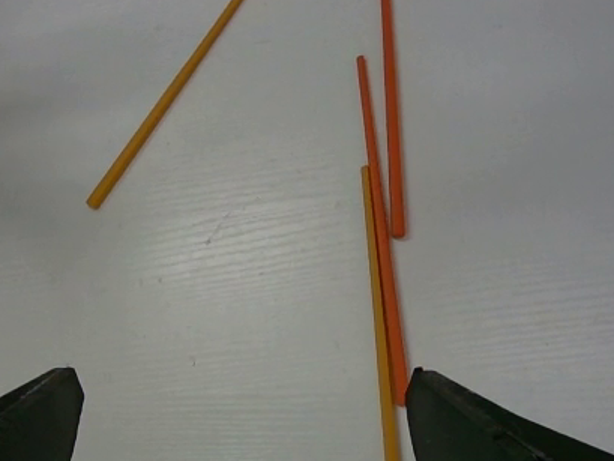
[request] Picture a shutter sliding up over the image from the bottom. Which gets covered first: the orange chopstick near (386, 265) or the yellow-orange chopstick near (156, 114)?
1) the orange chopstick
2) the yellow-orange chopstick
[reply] 1
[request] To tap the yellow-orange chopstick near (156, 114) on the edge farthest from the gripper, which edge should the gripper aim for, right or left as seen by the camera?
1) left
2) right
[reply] 1
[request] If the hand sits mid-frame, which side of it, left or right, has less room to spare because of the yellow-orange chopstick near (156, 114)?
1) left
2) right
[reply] 1
